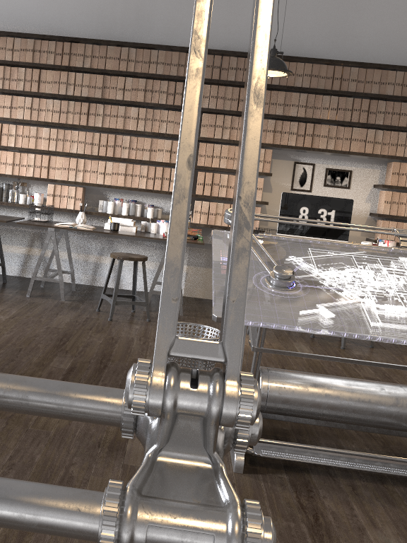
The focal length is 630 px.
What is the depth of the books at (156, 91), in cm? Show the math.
Edge pixels: (157, 79), (154, 103)
True size ≈ 23.0 cm
Size in the image = √((157 − 154)² + (103 − 79)²) = 24 px
Distance = focal length × true size ÷ size in the image = 630 × 23.0 ÷ 24 = 603.8 cm
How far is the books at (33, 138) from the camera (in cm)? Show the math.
Edge pixels: (33, 126), (32, 148)
True size ≈ 22.3 cm
Size in the image = √((33 − 32)² + (148 − 126)²) = 22 px
Distance = focal length × true size ÷ size in the image = 630 × 22.3 ÷ 22 = 638.6 cm
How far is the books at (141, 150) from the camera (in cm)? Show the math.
Edge pixels: (141, 137), (138, 160)
True size ≈ 22.6 cm
Size in the image = √((141 − 138)² + (160 − 137)²) = 23 px
Distance = focal length × true size ÷ size in the image = 630 × 22.6 ÷ 23 = 619.0 cm
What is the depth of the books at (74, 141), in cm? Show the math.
Edge pixels: (75, 130), (73, 153)
True size ≈ 22.3 cm
Size in the image = √((75 − 73)² + (153 − 130)²) = 23 px
Distance = focal length × true size ÷ size in the image = 630 × 22.3 ÷ 23 = 610.8 cm
